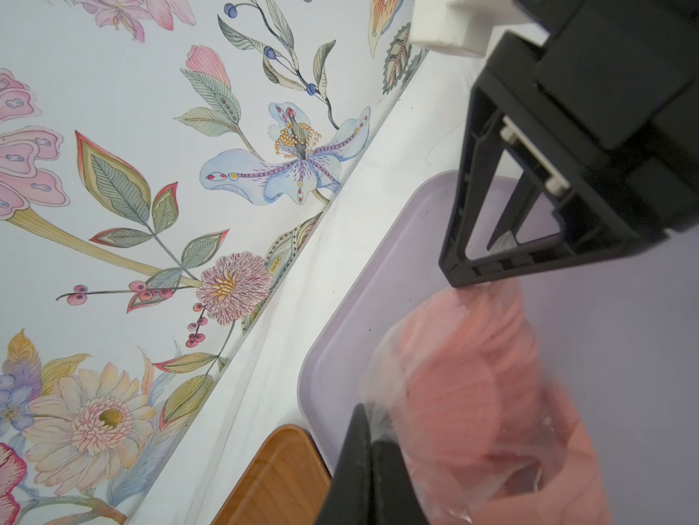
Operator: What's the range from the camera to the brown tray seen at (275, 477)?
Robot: Approx. 23 centimeters.
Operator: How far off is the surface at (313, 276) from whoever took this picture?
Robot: Approx. 33 centimeters.
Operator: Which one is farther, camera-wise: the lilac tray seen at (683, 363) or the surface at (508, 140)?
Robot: The lilac tray seen at (683, 363).
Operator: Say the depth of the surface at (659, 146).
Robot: Approx. 6 centimeters.
